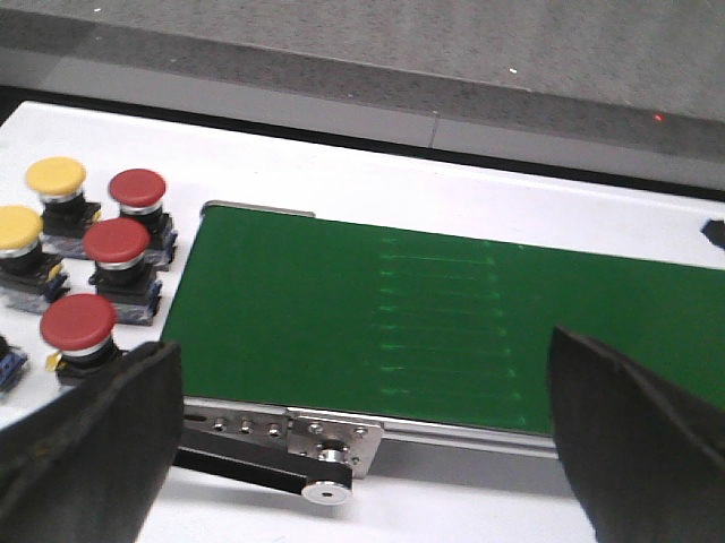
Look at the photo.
Please determine how far apart the point at 2,224 and the point at 324,135 are. Use inches. -> 12.4
Along the viewing direction, how far away is the point at 2,224? Use inches. -> 13.5
In this picture, how far from the camera is the point at 637,236? Use inches. -> 21.3
Can you tell how far the point at 324,135 is from the camera? Use inches. -> 22.8
depth from camera for the point at 86,147
Use inches. -> 20.5
What is the depth value of the point at 356,362? Use inches. -> 12.5
Give me the range from the camera to the point at 342,296. Use inches. -> 13.9
How far is the point at 358,324 from me, looking through this camera? Use inches. -> 13.3
